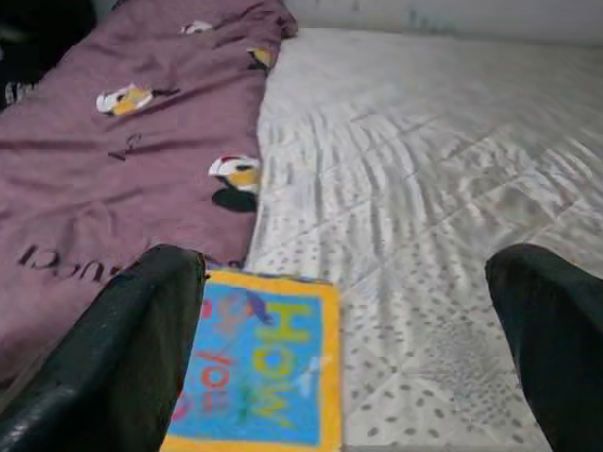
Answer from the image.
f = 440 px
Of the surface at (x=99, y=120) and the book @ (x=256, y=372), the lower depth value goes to the book @ (x=256, y=372).
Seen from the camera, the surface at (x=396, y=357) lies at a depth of 0.374m.
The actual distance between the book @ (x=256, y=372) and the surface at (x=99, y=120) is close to 0.535m.
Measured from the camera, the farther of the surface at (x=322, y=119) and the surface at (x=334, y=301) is the surface at (x=322, y=119).
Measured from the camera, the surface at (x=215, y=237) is 0.464m away.
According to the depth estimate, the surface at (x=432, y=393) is 0.346m from the camera.
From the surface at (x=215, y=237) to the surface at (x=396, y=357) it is 0.218m.
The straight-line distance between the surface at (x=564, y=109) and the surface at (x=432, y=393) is 0.779m.
